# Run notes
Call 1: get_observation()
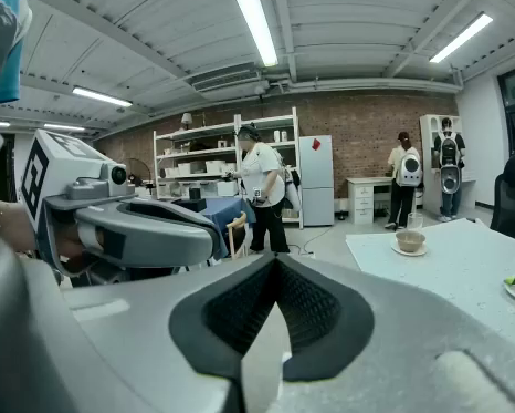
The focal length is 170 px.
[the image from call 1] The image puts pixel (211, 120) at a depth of 3.35 metres.
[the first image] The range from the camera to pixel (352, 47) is 1.48 metres.
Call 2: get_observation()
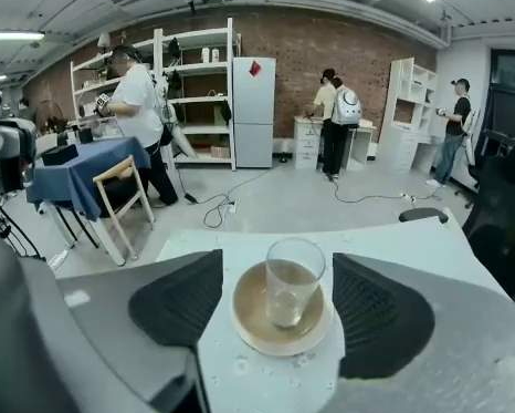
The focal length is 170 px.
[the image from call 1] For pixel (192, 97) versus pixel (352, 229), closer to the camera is pixel (352, 229).
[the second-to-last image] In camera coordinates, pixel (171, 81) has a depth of 2.13 metres.
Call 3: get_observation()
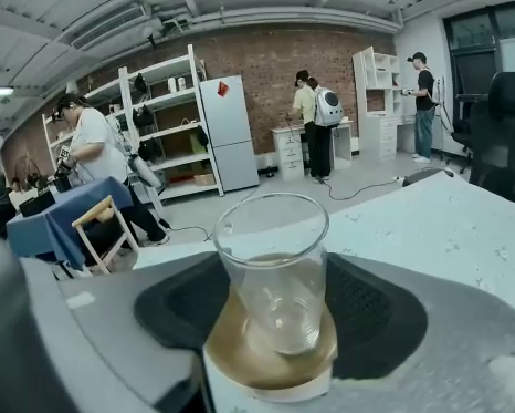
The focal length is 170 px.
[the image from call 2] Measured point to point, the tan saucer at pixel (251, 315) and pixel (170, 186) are 1.67 metres apart.
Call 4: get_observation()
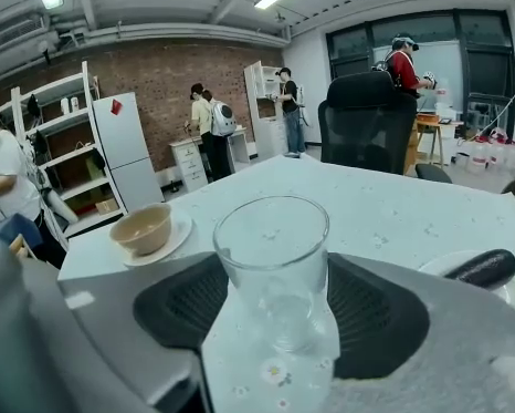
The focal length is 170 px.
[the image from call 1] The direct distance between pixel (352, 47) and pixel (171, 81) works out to 2.93 metres.
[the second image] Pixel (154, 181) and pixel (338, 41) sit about 3.17 metres from each other.
